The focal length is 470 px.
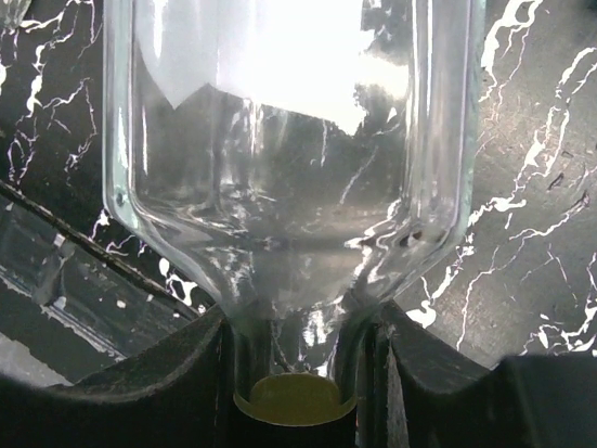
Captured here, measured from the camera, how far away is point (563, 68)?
29.3 cm

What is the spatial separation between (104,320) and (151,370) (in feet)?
1.217

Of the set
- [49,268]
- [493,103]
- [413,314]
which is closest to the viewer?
[493,103]

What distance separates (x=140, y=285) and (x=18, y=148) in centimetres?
15.2

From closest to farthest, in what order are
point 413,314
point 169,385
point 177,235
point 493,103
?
point 169,385
point 177,235
point 493,103
point 413,314

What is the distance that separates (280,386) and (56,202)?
1.179ft

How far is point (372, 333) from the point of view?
10.2 cm

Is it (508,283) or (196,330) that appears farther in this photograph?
(508,283)

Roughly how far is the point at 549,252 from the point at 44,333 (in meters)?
0.425

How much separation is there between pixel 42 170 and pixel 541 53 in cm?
39.0

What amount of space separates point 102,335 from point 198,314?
96mm

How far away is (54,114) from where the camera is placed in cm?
39.3

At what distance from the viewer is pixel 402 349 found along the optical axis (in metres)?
0.087

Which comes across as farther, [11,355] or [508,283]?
[11,355]

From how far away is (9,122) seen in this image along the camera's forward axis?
405 millimetres

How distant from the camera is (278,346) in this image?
112mm

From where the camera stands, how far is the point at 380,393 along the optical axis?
0.085 m

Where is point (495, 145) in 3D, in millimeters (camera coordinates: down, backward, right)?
(-53, -311, 134)

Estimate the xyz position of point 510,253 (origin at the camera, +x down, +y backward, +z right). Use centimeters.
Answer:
(2.0, -32.0, 15.0)

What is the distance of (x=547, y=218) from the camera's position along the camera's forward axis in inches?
12.19

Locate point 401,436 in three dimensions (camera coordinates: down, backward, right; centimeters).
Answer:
(3.0, -6.4, 1.4)

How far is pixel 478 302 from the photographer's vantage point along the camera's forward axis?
1.085 ft

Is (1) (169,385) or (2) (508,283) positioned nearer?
(1) (169,385)
